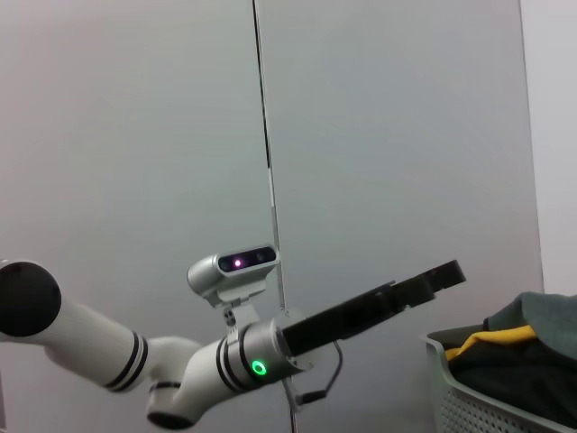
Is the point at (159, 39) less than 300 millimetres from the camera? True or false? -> False.
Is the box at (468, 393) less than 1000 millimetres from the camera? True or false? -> True.
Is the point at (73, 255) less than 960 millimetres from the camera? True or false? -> True.
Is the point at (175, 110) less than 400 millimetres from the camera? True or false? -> False.
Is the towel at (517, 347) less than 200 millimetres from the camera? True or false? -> False.
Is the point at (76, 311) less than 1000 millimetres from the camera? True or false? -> True.
